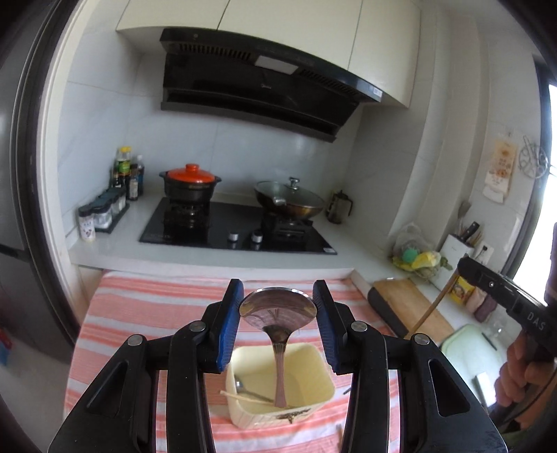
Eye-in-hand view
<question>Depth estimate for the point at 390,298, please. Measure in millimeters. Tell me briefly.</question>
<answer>The point at 390,298 appears at a camera distance of 628mm.</answer>
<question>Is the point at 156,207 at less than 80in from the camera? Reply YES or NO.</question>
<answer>YES</answer>
